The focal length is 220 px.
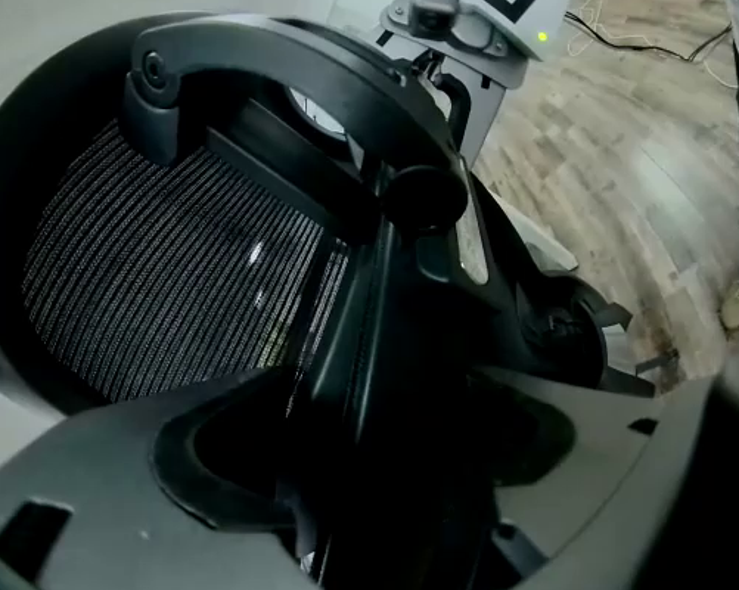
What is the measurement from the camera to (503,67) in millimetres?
87

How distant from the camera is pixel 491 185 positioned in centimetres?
190.6

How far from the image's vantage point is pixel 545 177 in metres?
1.312

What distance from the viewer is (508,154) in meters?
1.712

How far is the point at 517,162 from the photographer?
160.5cm

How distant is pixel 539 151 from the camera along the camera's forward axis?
53.47 inches
